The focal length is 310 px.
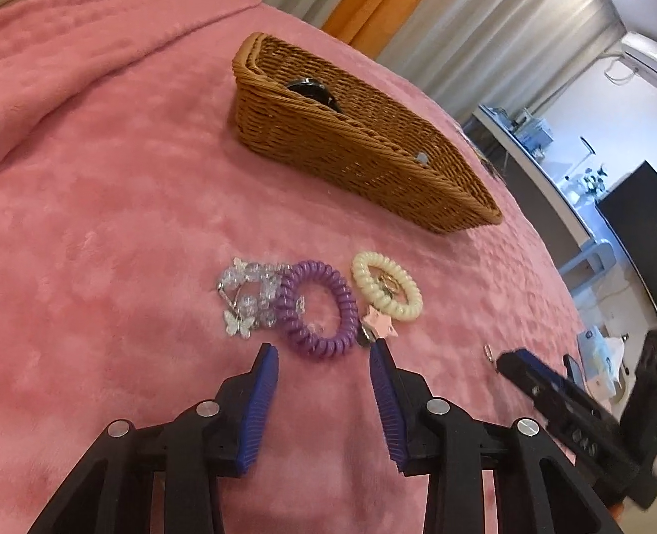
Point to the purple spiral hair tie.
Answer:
[319,311]

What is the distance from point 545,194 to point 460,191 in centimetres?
159.1

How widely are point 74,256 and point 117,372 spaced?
5.3cm

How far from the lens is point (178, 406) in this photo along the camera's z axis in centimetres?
9.2

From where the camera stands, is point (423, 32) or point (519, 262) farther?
point (423, 32)

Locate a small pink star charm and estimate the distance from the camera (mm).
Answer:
(383, 324), 167 mm

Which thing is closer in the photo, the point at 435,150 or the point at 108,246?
the point at 108,246

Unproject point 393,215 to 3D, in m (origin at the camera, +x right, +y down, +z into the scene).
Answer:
(0.059, -0.047, 0.270)

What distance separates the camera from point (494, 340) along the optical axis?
0.246 m

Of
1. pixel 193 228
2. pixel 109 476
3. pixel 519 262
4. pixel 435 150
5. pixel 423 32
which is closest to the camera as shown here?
pixel 109 476

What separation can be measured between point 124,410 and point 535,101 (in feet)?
9.494

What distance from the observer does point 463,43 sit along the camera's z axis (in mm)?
1554

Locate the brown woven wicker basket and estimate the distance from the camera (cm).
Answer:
(357, 144), 19.0 cm

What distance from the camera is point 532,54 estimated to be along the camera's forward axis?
59.81 inches

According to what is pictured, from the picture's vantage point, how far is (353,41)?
5.119ft

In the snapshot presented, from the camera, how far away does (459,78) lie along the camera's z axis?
5.794 ft

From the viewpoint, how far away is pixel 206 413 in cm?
7.4

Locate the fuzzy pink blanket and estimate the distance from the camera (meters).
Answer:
(78, 244), 0.099 meters

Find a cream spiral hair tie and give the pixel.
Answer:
(387,286)

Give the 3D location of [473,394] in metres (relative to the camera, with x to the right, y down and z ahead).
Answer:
(0.102, 0.089, 0.186)

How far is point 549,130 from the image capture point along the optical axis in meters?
1.771

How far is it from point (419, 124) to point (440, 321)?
0.912ft
